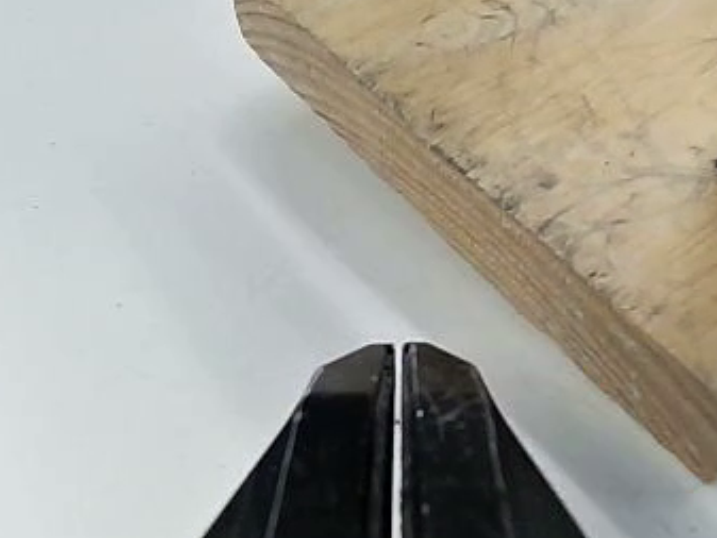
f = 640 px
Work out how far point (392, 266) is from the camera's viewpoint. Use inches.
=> ~5.4 inches
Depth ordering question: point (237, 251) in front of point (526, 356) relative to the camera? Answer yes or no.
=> no
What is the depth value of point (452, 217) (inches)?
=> ~4.6 inches
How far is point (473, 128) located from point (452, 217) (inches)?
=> ~0.7 inches
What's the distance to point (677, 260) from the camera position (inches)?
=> ~3.4 inches
